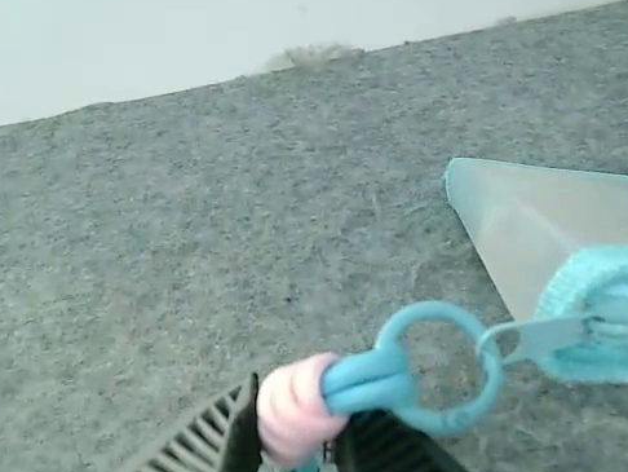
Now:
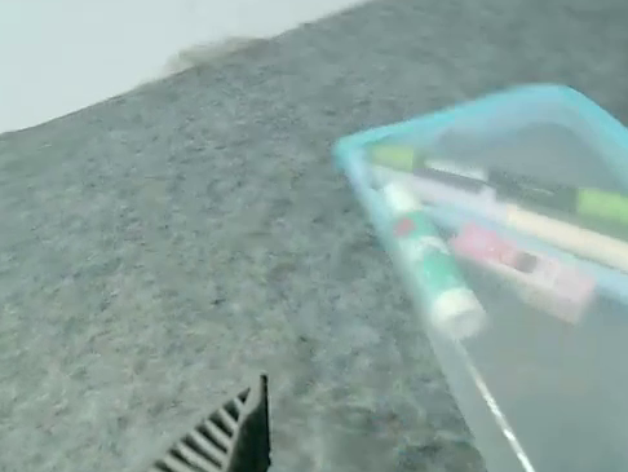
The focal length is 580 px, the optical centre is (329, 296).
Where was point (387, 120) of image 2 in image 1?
[481, 149]
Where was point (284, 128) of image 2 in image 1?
[376, 141]
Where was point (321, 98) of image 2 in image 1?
[416, 117]
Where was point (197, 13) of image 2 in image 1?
[305, 16]
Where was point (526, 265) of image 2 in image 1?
moved
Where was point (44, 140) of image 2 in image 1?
[139, 116]
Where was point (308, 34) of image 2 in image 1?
[410, 52]
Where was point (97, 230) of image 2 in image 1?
[180, 211]
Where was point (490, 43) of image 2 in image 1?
[596, 88]
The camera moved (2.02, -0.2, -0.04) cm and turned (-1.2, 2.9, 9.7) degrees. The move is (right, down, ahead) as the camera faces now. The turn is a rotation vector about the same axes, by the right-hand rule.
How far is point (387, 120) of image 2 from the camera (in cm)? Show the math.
Match in image 1: (481, 149)
Lens distortion: small
Corrected for the turn = (481, 149) rotated by (1.2, -2.9, -9.7) degrees = (423, 117)
Parallax in x = 423 - 387 = 36 px
Pixels from centre = 423 - 329 = 94 px
Depth = (focal length × move right - pixels from centre × move ahead) / parallax = (580 × 2.02 - 94 × (-0.04)) / 36 = (1171.6 - (-3.76)) / 36 = 1175.36 / 36 = 32.6 cm
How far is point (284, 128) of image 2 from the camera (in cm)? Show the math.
Match in image 1: (376, 141)
Lens distortion: small
Corrected for the turn = (376, 141) rotated by (1.2, -2.9, -9.7) degrees = (319, 125)
Parallax in x = 319 - 284 = 35 px
Pixels from centre = 319 - 329 = -10 px
Depth = (focal length × move right - pixels from centre × move ahead) / parallax = (580 × 2.02 - (-10) × (-0.04)) / 35 = (1171.6 - 0.4) / 35 = 1171.2 / 35 = 33.5 cm
